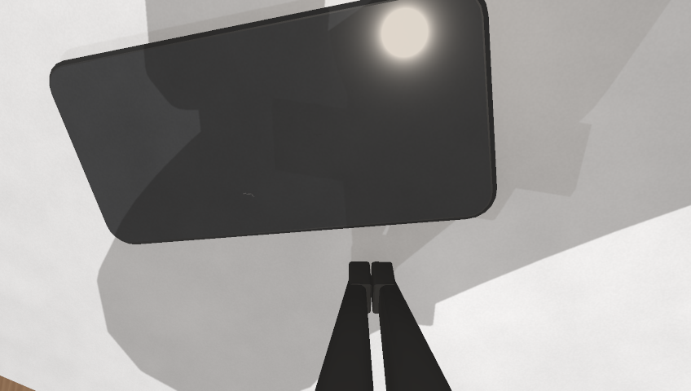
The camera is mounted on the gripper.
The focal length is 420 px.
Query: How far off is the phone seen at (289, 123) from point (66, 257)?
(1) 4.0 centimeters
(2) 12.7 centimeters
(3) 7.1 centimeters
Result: 2
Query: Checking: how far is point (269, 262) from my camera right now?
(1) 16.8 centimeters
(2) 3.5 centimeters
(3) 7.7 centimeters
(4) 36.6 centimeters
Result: 1
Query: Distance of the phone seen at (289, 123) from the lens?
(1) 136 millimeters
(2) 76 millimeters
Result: 1
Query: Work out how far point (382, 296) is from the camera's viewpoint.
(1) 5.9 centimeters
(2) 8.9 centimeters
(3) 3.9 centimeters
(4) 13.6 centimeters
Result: 4
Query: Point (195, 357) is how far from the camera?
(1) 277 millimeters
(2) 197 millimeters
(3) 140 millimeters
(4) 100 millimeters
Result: 2
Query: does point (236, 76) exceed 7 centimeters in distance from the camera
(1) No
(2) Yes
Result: 2
